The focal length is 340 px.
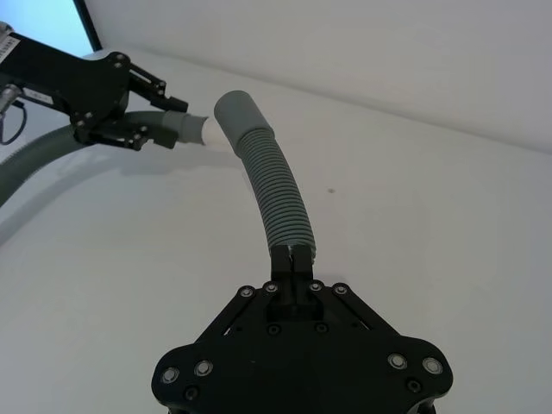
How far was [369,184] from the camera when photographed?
0.308 meters

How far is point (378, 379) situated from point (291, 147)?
0.918 ft

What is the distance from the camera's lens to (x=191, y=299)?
245 millimetres

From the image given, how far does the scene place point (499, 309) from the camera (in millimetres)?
217

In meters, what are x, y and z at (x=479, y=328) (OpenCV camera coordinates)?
(0.127, 0.076, 0.210)

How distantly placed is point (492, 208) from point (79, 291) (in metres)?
0.334

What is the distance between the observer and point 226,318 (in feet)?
0.450

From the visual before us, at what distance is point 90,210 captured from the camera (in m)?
0.317

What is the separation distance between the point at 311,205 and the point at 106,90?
19.2cm

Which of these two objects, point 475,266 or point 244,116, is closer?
point 244,116

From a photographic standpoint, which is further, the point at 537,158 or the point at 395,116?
the point at 395,116

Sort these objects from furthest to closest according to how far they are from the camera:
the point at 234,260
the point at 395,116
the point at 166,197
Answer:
the point at 395,116, the point at 166,197, the point at 234,260

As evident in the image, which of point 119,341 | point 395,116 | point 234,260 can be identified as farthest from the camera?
point 395,116

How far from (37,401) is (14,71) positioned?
0.747ft

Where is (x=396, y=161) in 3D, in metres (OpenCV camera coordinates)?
(0.114, -0.043, 0.325)

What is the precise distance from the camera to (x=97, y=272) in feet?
0.881

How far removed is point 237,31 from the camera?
422mm

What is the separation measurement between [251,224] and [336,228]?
0.235 feet

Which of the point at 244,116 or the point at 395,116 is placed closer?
the point at 244,116

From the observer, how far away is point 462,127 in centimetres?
33.9

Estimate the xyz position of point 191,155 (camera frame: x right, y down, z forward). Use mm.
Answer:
(-91, -54, 360)

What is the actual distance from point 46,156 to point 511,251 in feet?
1.225

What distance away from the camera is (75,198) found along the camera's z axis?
330 millimetres
